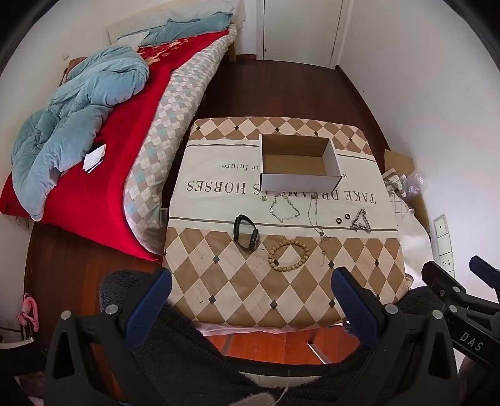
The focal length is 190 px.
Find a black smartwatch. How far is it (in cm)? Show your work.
Position in the image: (240, 217)
Edges: (246, 216), (246, 250)
Apparent size = 250 - 216 = 34 px
Real size ≈ 7.3 cm
Depth = focal length × real size / apparent size = 190 × 7.3 / 34 = 40.8 cm
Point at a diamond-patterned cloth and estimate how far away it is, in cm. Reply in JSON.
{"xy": [177, 106], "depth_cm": 59.8}
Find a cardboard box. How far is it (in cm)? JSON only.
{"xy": [297, 162], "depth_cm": 48.0}
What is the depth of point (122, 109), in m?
0.559
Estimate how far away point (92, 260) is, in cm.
79.5
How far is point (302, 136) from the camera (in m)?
0.436
